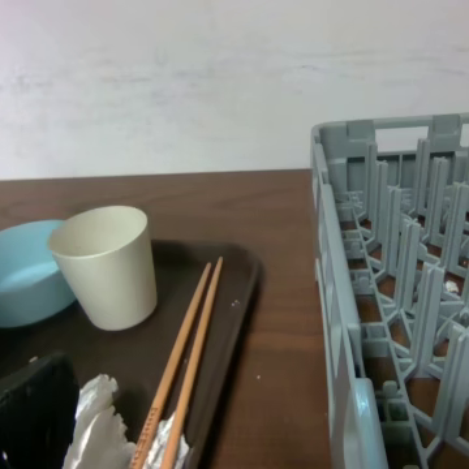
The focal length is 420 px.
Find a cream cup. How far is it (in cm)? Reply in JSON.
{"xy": [107, 267], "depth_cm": 30.4}
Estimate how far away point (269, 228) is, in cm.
47.9
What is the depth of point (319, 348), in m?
0.321
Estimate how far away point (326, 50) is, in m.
0.531
